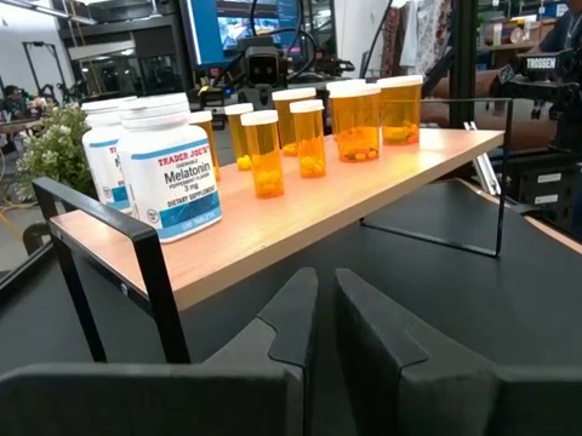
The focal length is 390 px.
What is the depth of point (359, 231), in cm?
57.9
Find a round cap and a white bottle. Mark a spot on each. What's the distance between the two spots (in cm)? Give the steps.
Round cap: pixel (311, 104), depth ≈ 31.4 cm
White bottle: pixel (163, 145), depth ≈ 22.0 cm
Gap across the image ≈ 10.3 cm
Depth gap = 31.4 - 22.0 = 9.4 cm
Straight-line distance = √(gap across the image² + depth gap²) = √(10.3² + 9.4²) = 13.9 cm
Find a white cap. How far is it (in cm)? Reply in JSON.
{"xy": [264, 116], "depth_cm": 27.7}
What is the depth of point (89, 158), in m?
0.295
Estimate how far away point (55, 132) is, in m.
0.571
